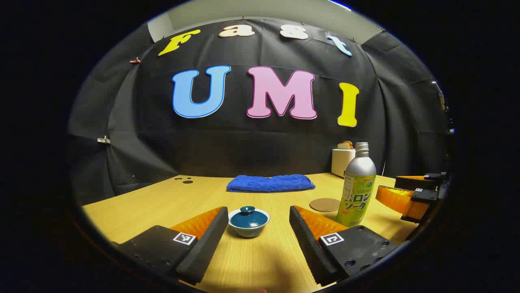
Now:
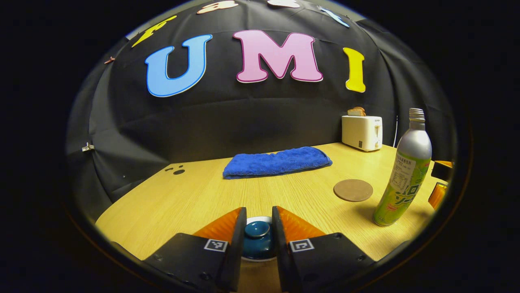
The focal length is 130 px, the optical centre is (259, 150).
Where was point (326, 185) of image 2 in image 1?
[304, 200]
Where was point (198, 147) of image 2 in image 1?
[207, 165]
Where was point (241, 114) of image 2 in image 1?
[247, 143]
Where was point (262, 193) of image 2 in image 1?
[255, 203]
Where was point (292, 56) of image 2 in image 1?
[293, 95]
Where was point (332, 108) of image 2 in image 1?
[324, 142]
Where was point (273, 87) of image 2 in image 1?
[274, 123]
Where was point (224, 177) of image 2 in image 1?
[227, 190]
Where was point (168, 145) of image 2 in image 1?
[181, 158]
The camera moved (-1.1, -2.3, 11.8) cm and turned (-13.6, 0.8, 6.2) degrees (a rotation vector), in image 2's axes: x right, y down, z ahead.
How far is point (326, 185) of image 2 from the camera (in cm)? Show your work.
Match in image 1: (304, 200)
Lens distortion: too large to triangulate
Depth ≈ 28.2 cm
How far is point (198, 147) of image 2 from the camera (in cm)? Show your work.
Match in image 1: (207, 165)
Lens distortion: small
Without the rotation = (207, 165) rotated by (13.6, -0.8, -6.2) degrees = (205, 140)
Shift in x = 205 − 198 = 7 px, too small to triangulate
Depth ≈ 55.0 cm
